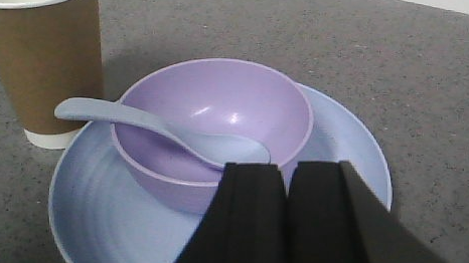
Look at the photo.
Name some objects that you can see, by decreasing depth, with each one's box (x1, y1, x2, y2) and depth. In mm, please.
purple bowl: [111, 58, 313, 213], 385 mm
light blue spoon: [54, 97, 271, 170], 359 mm

